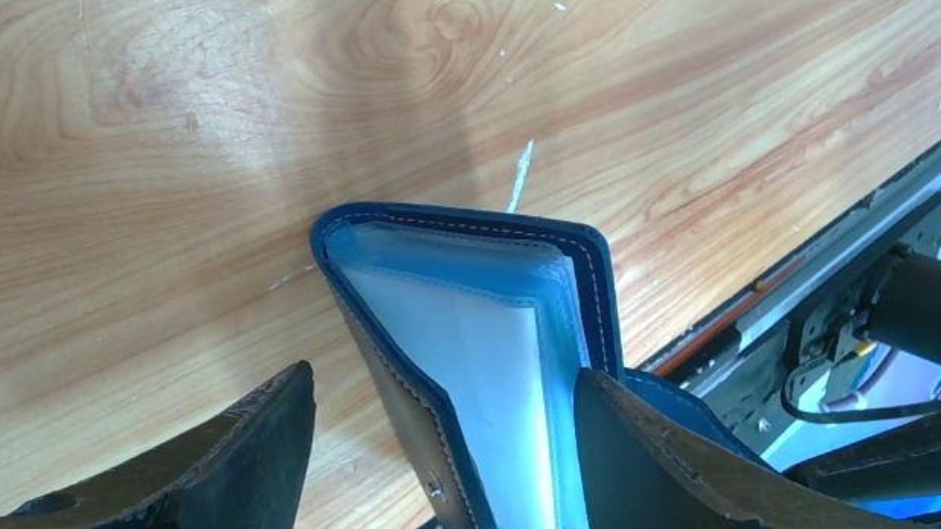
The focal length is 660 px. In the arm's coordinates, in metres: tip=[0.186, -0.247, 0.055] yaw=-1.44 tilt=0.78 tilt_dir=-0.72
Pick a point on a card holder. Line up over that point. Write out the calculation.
Card holder: at (476, 293)
Where the gripper would land: (443, 380)
Error right in the picture ≈ 0.001 m
Error up in the picture ≈ 0.025 m
Picture right, in the arm's axes = (cos(yaw), sin(yaw)) = (cos(-1.44), sin(-1.44)) = (0.130, -0.991)
Picture up, in the arm's axes = (-sin(yaw), cos(yaw)) = (0.991, 0.130)
Move = error right × picture right + error up × picture up = 0.001 × (0.130, -0.991) + 0.025 × (0.991, 0.130) = (0.025, 0.002) m
New position = tip + move = (0.186, -0.247) + (0.025, 0.002) = (0.211, -0.245) m
Distance to move = √(0.025² + 0.002²) = 0.025 m
Lined up before moving (within 0.02 m)? 0.025 ≥ 0.02, so no
